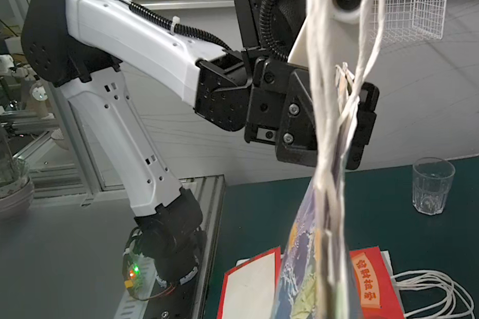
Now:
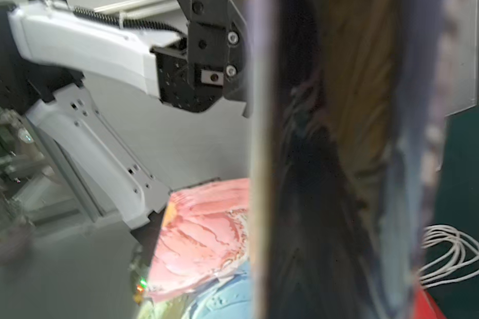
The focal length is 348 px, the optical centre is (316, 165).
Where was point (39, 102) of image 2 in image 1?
[76, 80]
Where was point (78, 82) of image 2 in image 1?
[115, 67]
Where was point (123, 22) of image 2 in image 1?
[174, 27]
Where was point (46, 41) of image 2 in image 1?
[97, 26]
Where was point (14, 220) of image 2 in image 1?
[16, 179]
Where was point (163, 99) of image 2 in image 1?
[196, 109]
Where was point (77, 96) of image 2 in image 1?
[112, 80]
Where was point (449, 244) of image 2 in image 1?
[443, 293]
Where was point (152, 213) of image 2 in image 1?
[159, 206]
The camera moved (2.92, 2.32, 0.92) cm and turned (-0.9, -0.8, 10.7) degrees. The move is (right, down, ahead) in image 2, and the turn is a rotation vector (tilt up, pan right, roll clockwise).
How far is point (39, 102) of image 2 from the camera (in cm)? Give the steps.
Match in image 1: (76, 80)
Lens distortion: small, but non-square pixels can throw off triangulation
Estimated depth ≈ 42.1 cm
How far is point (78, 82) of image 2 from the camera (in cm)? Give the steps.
Match in image 1: (115, 67)
Lens distortion: small, but non-square pixels can throw off triangulation
Estimated depth ≈ 44.5 cm
